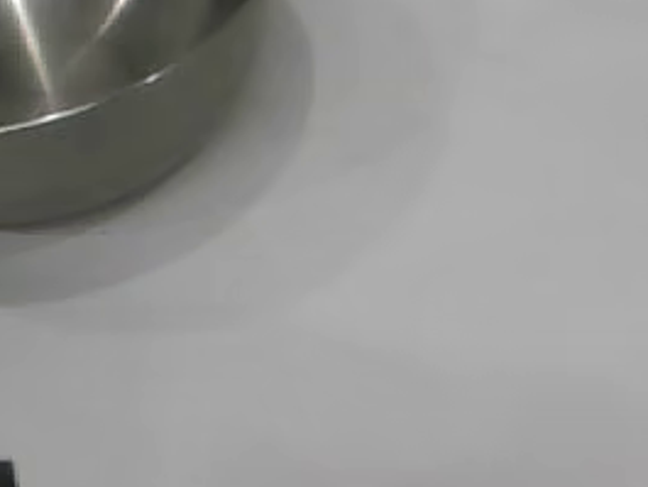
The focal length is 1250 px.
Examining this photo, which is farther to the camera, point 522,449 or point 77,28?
point 77,28

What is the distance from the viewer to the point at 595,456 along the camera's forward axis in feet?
1.306

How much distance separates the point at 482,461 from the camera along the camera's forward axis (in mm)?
399

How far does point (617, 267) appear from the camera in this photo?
1.470 feet

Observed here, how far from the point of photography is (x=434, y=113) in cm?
50.2

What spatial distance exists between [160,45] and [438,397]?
0.651 ft

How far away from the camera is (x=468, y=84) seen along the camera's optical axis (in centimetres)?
51.3

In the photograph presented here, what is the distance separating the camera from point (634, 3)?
0.542 meters

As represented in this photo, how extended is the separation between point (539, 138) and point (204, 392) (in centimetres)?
17.0

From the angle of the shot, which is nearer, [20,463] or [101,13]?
[20,463]

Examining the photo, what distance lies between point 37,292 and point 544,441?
0.185 m

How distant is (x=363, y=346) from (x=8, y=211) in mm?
129

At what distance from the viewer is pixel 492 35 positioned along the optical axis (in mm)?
532

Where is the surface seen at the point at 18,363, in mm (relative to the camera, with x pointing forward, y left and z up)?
(431, 103, -40)

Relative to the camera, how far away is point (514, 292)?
44.3cm

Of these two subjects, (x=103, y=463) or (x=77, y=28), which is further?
(x=77, y=28)

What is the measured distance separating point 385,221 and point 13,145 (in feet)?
0.466

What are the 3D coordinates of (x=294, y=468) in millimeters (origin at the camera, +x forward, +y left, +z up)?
(400, 9, -72)

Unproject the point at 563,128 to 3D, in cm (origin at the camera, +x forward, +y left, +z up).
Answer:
(49.5, -9.5, 4.6)

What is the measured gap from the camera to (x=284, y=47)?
1.744 ft

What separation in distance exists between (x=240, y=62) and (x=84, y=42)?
11.2 cm
